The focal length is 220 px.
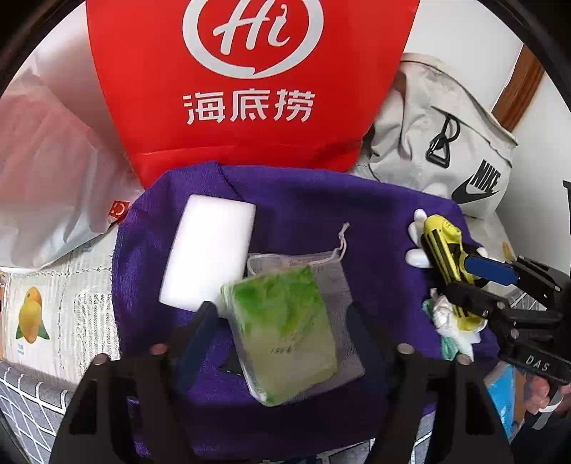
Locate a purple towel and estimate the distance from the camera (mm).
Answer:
(375, 221), 206 mm

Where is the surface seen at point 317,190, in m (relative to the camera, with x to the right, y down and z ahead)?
(0.032, -0.052, 0.191)

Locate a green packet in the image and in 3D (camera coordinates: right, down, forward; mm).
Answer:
[286, 328], at (2, 43, 110)

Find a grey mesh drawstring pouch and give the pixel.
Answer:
(332, 282)

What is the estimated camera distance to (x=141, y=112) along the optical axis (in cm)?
11.6

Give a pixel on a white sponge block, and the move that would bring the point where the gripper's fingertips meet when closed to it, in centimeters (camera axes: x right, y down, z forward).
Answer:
(211, 250), offset (-4.5, -3.3, 0.3)

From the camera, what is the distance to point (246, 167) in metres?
0.18

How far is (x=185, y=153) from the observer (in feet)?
0.53

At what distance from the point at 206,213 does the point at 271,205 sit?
6.6 cm

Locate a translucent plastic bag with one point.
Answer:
(46, 171)

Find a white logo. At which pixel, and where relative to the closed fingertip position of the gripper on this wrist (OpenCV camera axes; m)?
(242,72), offset (-0.025, -0.150, -0.022)

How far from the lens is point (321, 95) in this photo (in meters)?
0.13

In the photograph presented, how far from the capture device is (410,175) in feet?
0.68

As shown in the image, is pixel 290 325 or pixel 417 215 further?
pixel 417 215

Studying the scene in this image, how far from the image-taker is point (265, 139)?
6.43 inches

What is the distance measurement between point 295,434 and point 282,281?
0.11 m

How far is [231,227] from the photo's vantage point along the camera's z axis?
0.464 ft

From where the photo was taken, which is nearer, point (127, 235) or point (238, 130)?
point (127, 235)

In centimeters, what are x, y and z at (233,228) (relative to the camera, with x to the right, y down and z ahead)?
(-3.2, -1.3, 14.1)

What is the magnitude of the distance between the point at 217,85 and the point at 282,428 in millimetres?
236

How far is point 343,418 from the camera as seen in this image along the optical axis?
0.12 meters
